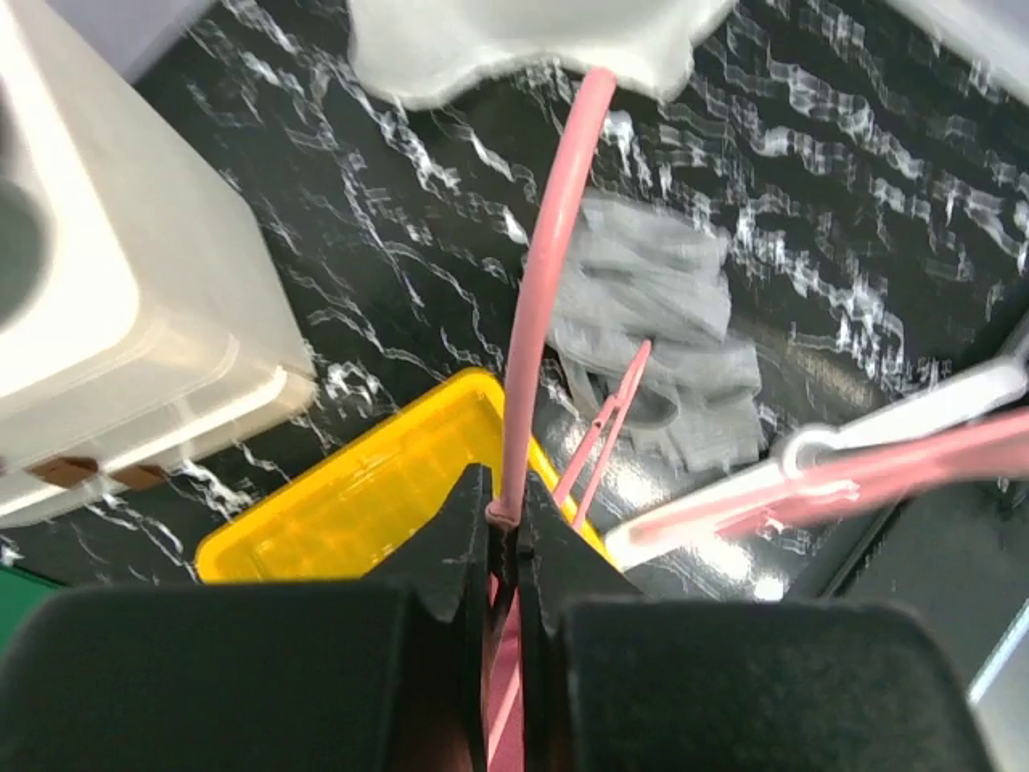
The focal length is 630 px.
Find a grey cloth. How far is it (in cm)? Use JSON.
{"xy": [640, 277], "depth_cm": 44.2}
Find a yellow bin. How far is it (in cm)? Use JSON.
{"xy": [359, 505], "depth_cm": 49.7}
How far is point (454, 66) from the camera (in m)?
0.50
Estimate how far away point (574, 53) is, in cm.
53.7
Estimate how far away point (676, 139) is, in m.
0.54
